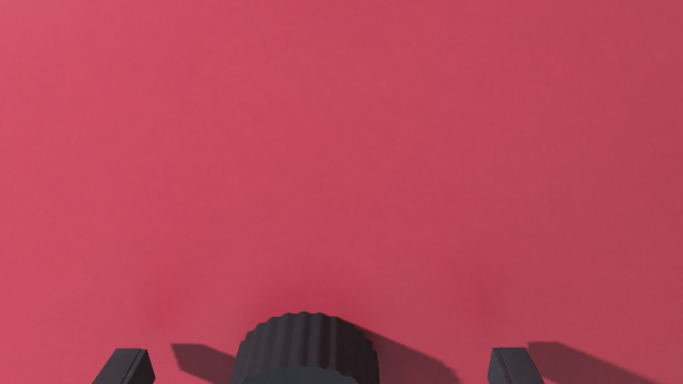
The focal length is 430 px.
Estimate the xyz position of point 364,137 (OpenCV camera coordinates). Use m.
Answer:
(0.006, -0.013, 0.104)

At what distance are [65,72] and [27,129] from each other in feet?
0.063

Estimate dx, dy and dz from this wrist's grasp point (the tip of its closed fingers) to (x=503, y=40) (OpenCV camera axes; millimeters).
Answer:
(42, -84, -35)

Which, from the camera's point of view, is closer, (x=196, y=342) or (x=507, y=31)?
(x=507, y=31)

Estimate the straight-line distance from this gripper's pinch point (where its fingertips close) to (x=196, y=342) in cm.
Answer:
4.1

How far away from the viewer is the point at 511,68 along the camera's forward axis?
0.096m

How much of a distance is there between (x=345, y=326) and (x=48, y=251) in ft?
0.288

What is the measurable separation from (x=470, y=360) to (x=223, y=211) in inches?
3.66

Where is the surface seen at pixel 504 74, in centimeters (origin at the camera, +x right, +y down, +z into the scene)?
(3.7, -2.7, 9.7)

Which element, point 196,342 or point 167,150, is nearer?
point 167,150

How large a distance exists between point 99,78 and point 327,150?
2.15 inches

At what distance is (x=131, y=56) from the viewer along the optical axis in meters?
0.095

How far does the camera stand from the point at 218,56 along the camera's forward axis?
0.313ft

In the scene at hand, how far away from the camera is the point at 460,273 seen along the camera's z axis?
124mm

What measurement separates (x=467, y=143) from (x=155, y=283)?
96mm

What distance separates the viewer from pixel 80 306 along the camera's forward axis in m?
0.131

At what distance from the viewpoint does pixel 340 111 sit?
0.101 metres

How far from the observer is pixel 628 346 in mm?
138

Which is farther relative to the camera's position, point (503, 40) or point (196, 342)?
point (196, 342)

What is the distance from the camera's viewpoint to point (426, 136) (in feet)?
0.342

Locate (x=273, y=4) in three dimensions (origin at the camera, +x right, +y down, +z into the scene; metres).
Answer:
(-0.014, -0.039, 0.090)

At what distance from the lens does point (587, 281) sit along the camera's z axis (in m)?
0.125

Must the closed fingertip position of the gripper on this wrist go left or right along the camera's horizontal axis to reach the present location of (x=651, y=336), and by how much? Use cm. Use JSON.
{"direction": "right", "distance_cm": 10.5}

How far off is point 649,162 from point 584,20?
0.136ft

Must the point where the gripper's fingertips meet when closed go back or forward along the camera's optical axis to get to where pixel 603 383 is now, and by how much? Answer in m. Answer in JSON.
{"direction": "forward", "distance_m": 0.018}
